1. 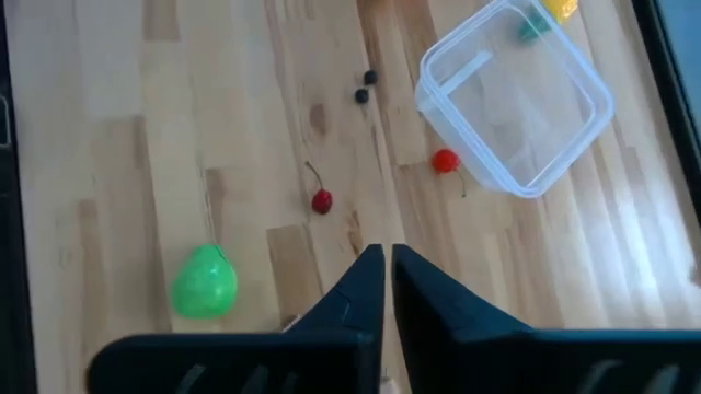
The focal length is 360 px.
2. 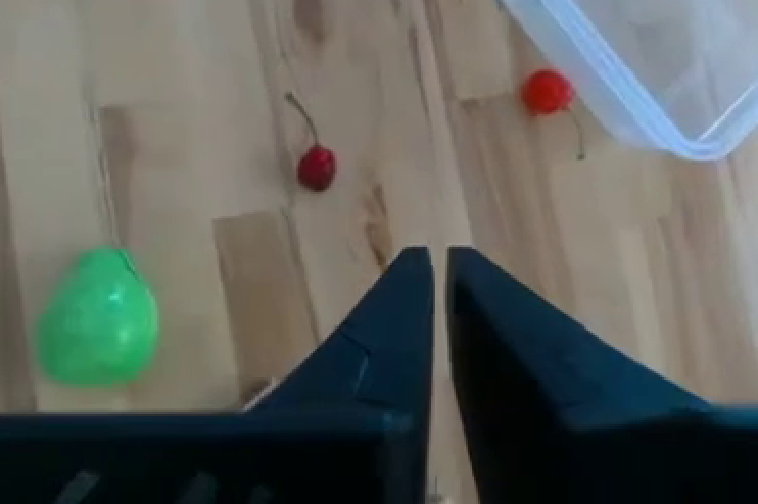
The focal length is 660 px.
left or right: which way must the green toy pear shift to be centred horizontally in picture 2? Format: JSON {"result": "right"}
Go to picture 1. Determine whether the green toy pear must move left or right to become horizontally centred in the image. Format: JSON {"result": "right"}
